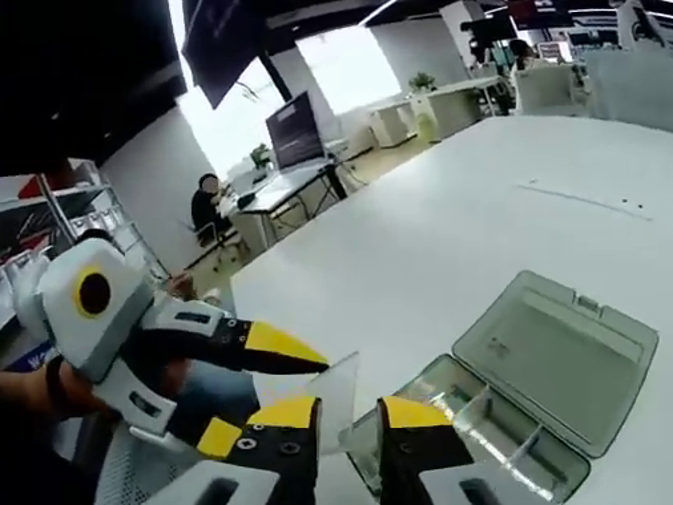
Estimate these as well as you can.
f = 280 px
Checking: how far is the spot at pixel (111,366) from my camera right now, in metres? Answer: approximately 0.117 metres
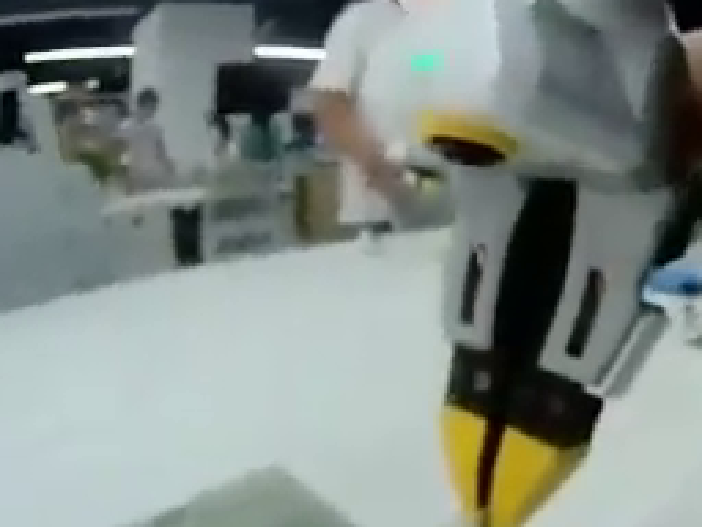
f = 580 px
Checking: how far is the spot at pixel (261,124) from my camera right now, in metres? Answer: approximately 4.037 metres
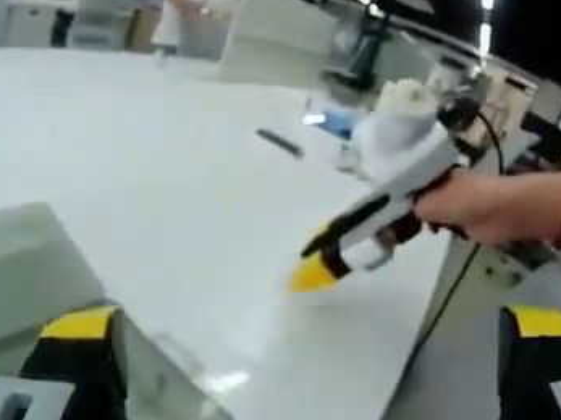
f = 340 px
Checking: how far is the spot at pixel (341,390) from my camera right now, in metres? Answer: approximately 0.252 metres
